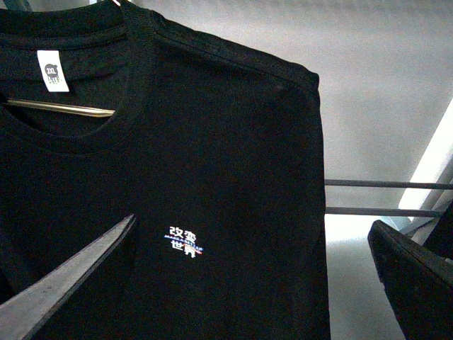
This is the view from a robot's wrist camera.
How far must the end effector move forward until its tips are level with the thin metal bar at pixel [60, 108], in cm? Approximately 15.7 cm
To reach the white neck label at pixel [51, 71], how far do I go left or right, up or down, forward or back, in cm? 15.2 cm left, then 2.6 cm up, then 15.9 cm forward
How far forward is the black T-shirt at pixel [213, 142], measured from the fingertips along where the gripper points, in cm? Approximately 13.8 cm
lateral delta fingertips to the thin metal bar at pixel [60, 108]
In cm, please. 15.1 cm left
Would the tool's pointing direction hit within 2 cm of the black T-shirt at pixel [213, 142]? Nope
